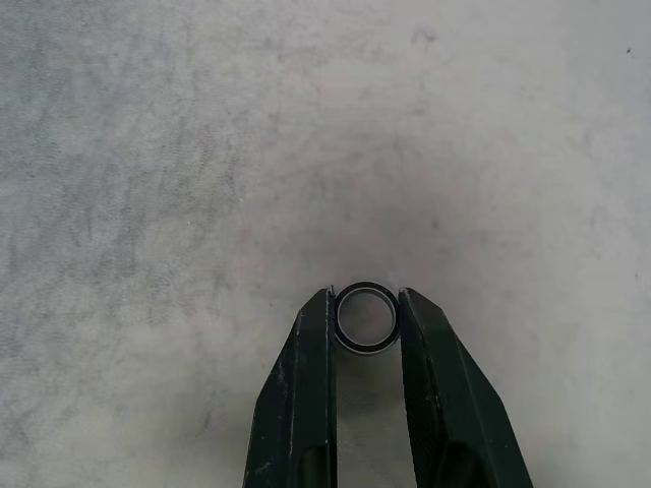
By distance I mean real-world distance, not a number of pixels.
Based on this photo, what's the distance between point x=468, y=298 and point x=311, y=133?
6.6 centimeters.

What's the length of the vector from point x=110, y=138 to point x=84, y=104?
1.3 centimeters.

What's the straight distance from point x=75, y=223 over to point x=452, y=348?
9.6 centimeters.

